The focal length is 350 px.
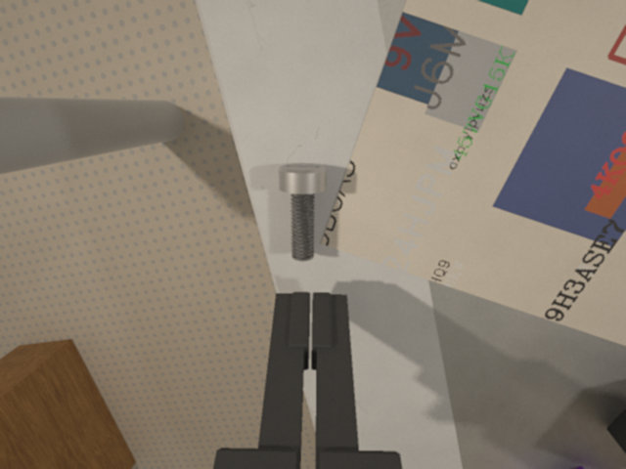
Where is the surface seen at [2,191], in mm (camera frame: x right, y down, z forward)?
(-822, -113, 917)

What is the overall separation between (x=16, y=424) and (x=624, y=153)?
4.116 ft

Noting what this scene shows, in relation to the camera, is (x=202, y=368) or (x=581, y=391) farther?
(x=202, y=368)

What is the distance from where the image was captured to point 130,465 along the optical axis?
1.21m

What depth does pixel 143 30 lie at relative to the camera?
2.429 ft

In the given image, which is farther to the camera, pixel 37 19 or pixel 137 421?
pixel 137 421

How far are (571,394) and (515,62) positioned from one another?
156 millimetres

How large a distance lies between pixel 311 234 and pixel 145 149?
0.82 meters

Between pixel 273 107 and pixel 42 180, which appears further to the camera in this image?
pixel 42 180

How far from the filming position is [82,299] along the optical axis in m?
1.01

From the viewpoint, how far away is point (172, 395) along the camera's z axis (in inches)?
43.63

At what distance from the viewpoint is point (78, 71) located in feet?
2.58

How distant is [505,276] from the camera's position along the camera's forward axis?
0.15 meters

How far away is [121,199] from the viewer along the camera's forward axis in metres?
0.89

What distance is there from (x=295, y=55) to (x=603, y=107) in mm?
113

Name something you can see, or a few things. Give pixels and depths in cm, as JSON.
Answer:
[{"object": "bolt", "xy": [302, 203], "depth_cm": 13.6}]

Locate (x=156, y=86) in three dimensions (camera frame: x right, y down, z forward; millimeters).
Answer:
(-353, -333, 778)

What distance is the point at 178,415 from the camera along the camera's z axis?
3.733 ft
